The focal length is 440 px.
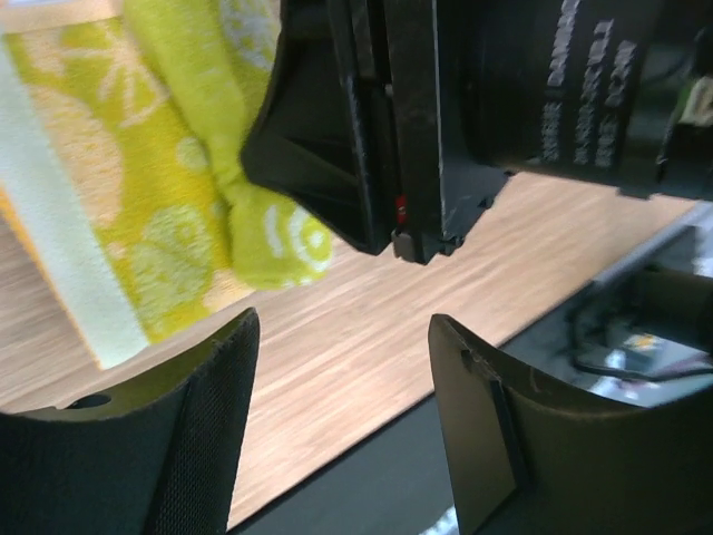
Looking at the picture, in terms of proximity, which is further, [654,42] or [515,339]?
[515,339]

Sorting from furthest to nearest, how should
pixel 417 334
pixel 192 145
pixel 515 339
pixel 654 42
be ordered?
pixel 515 339, pixel 417 334, pixel 192 145, pixel 654 42

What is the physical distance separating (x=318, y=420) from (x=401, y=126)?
0.209 meters

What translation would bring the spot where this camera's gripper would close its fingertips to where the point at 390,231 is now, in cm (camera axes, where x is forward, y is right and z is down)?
(-2.2, 1.3, -2.9)

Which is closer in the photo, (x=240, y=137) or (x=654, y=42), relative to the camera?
(x=654, y=42)

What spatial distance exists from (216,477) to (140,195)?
119 mm

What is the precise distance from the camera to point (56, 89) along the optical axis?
6.07 inches

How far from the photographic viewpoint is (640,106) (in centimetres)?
7.2

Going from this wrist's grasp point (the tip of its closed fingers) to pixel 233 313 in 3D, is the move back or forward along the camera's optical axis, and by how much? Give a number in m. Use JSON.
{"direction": "forward", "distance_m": 0.069}

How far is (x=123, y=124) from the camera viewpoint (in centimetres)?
16.6

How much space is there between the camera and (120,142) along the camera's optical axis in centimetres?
16.7

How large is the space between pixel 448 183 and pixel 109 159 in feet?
0.444

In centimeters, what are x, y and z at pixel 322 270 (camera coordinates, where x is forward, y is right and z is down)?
(20.0, -1.6, 0.0)

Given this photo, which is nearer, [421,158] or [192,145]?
[421,158]

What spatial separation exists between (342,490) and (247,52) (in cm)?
25.4

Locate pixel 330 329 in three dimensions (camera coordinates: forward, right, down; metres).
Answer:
(0.250, -0.016, 0.034)

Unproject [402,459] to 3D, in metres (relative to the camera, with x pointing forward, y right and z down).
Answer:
(0.301, 0.031, 0.131)

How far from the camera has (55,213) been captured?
0.527 ft

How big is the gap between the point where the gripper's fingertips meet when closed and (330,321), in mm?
101

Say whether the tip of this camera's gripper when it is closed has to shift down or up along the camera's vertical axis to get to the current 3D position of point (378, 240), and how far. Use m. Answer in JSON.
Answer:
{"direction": "up", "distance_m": 0.027}

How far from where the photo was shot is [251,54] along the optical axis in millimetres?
157

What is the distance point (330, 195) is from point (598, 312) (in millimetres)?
317

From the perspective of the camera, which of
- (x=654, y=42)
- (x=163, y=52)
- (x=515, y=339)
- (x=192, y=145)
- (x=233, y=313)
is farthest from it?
(x=515, y=339)

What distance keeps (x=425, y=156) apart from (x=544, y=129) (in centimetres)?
2.4

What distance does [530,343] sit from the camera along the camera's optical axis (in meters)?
0.347

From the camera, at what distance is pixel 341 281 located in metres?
0.247

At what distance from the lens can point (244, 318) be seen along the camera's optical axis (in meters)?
0.135
